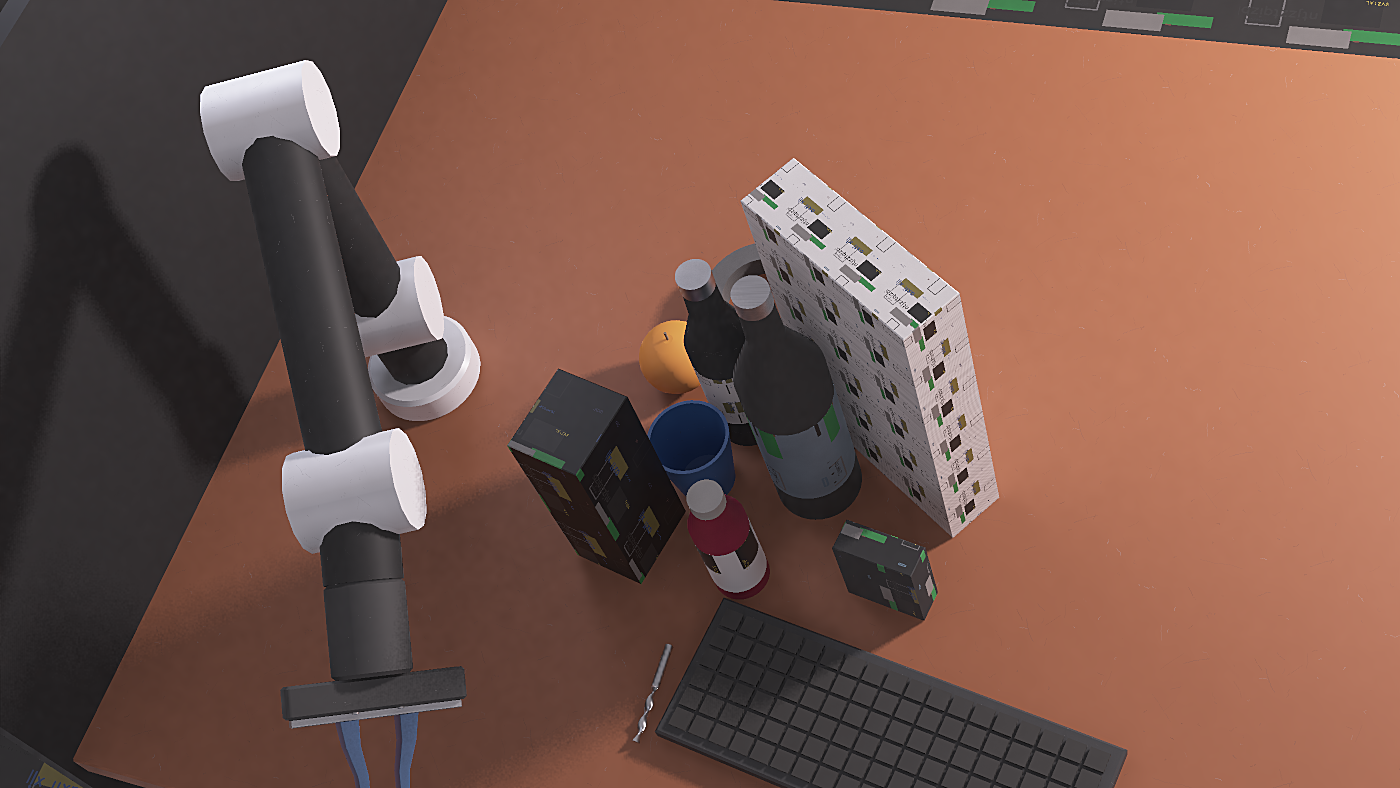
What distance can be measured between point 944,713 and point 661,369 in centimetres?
40.5

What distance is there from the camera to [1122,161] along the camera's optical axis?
5.637 feet

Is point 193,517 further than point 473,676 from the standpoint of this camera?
Yes

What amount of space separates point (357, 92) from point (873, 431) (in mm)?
706

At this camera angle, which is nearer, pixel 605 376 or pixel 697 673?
pixel 697 673

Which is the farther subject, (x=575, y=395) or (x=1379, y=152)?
(x=1379, y=152)

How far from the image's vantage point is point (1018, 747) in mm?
1436

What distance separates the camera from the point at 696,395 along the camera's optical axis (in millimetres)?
1692

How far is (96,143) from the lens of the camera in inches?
60.67

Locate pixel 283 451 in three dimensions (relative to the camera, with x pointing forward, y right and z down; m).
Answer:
(1.767, -0.401, 0.055)

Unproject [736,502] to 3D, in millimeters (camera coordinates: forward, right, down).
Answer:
(1499, 30, 89)

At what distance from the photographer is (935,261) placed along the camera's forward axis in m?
1.708

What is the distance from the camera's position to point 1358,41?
2731 millimetres

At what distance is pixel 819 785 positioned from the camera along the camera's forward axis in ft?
4.779

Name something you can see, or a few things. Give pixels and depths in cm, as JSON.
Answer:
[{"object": "bottle", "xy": [726, 541], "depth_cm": 148.8}, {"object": "box", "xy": [879, 342], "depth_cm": 134.7}]

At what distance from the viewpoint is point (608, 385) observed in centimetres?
172.1

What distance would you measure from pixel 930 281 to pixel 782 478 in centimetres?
29.2

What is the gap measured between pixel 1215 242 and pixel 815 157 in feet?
1.293
